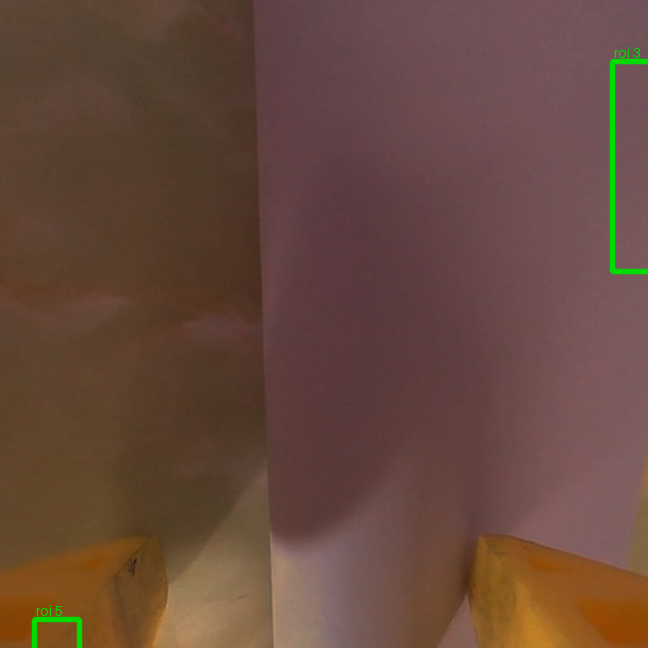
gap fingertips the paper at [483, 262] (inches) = 2
